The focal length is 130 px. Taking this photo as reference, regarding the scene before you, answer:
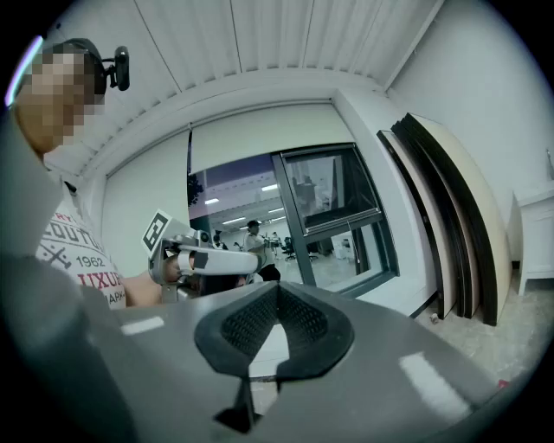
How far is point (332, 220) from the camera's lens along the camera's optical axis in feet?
3.568

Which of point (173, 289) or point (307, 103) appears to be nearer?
point (173, 289)

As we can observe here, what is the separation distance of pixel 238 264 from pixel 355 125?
1.652m

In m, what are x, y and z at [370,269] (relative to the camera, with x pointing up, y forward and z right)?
(-0.634, 1.405, 1.132)

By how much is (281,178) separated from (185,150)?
1054mm

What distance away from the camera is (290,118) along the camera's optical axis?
46.43 inches

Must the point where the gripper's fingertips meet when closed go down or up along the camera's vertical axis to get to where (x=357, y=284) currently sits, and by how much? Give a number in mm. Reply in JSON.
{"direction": "down", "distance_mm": 607}

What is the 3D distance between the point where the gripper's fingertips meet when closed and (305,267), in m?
0.973

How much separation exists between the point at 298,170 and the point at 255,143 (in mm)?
479

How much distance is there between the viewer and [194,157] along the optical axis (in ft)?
3.523

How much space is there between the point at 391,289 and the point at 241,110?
2298 mm

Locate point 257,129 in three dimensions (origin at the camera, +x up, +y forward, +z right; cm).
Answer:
(89.7, 114.3, -22.7)

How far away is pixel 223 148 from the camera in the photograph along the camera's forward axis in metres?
1.097

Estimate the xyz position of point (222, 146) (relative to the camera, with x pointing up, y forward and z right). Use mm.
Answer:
(698, 1100, -558)

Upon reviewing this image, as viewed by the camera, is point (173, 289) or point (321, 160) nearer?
point (173, 289)

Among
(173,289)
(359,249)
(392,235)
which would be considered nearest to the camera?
(173,289)

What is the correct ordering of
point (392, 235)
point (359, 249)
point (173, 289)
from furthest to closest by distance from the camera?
1. point (359, 249)
2. point (392, 235)
3. point (173, 289)

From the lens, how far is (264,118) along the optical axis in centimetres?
116.9

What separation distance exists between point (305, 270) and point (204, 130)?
1.709 meters

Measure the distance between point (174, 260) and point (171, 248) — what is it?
0.056 ft

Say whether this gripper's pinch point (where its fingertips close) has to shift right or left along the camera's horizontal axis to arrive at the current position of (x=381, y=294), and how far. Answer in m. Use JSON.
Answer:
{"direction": "right", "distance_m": 0.874}

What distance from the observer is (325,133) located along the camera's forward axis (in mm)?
1163

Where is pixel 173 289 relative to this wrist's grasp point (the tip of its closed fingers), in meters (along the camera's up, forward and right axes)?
(-0.038, 0.024, -0.132)

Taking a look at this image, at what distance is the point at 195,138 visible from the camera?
111.2 centimetres

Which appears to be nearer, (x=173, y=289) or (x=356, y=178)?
(x=173, y=289)

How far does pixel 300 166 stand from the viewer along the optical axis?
1.182m

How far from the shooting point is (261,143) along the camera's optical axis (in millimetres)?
1117
